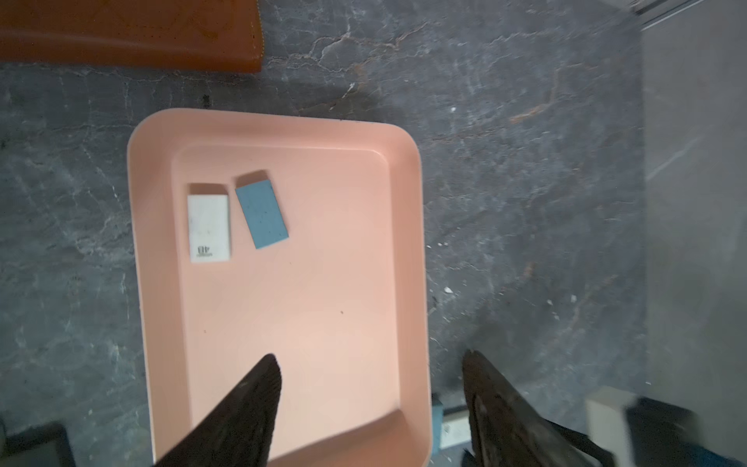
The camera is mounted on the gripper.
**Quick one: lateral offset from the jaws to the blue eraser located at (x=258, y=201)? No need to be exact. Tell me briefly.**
Maybe 83 millimeters left.

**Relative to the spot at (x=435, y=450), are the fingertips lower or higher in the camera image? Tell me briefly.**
The fingertips are higher in the camera image.

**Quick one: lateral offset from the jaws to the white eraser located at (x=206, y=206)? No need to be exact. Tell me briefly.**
Maybe 114 millimeters left.

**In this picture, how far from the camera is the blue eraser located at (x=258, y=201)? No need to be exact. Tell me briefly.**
About 190 millimeters from the camera.

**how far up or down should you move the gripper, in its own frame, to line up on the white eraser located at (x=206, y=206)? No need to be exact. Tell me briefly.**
A correction of 17 millimeters up.

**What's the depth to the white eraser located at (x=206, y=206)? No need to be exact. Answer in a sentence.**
That's 180 millimeters.

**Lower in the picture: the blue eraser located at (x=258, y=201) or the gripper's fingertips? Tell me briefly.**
The gripper's fingertips are lower in the picture.

